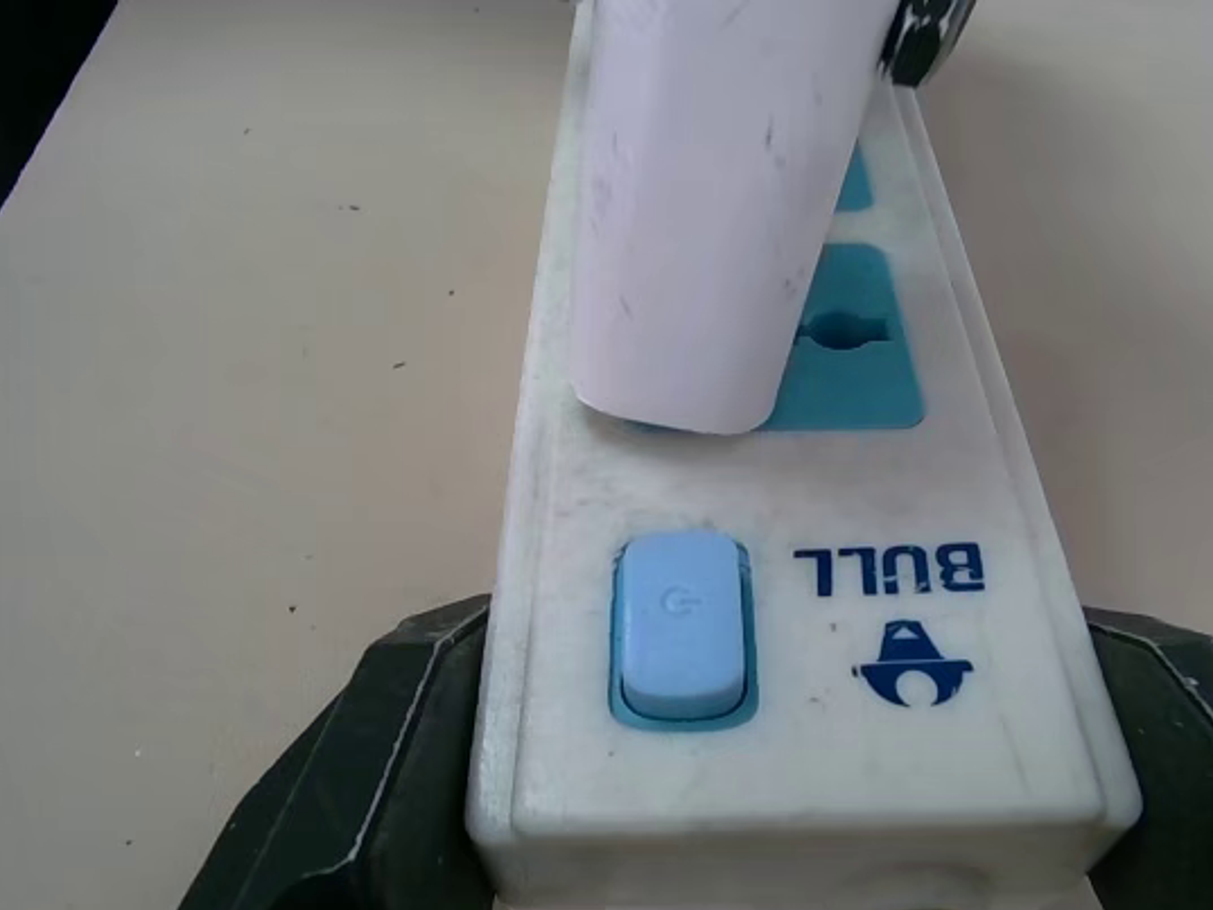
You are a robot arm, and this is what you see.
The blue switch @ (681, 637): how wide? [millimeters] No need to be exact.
About 11 mm

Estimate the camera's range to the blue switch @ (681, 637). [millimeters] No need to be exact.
About 78 mm

